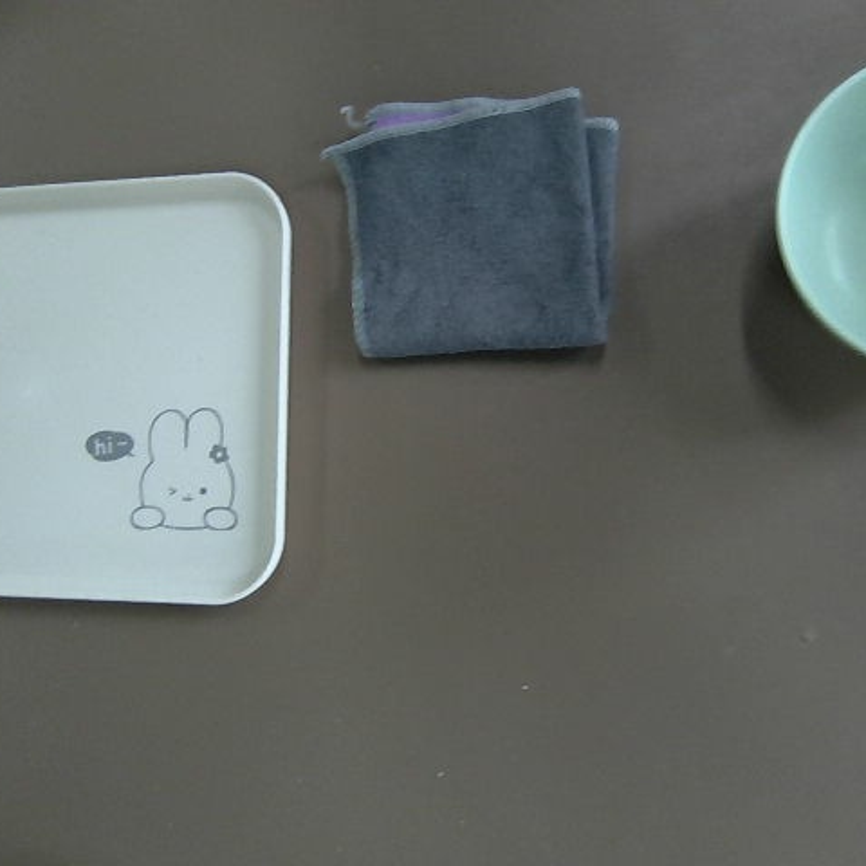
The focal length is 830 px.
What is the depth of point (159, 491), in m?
0.435
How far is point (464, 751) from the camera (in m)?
0.395
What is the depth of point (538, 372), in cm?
40.4
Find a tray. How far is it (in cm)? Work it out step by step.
Location: (101, 323)
Edges: (102, 183), (102, 598)
Apparent size = 598 - 183 = 415 px
True size: about 22.4 cm
Depth = focal length * true size / apparent size = 830 * 22.4 / 415 = 44.8 cm
